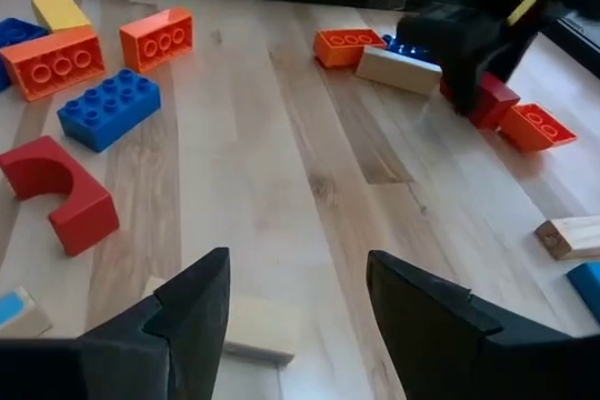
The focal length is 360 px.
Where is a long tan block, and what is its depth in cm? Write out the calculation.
Pixel: (389, 68)
Opposite edges: (361, 60), (438, 82)
Size in pixels = sqrt((438 - 361)^2 + (82 - 60)^2) = 80 px
Actual size ≈ 7.4 cm
Distance from the camera = focal length * actual size / size in pixels = 360 * 7.4 / 80 = 33.3 cm
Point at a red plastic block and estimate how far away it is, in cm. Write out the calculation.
Pixel: (43, 171)
Opposite edges: (21, 146), (102, 239)
Size in pixels = sqrt((102 - 21)^2 + (239 - 146)^2) = 123 px
Actual size ≈ 6.6 cm
Distance from the camera = focal length * actual size / size in pixels = 360 * 6.6 / 123 = 19.3 cm
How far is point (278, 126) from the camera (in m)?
0.284
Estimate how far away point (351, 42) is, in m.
0.341
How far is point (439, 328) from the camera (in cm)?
7.0
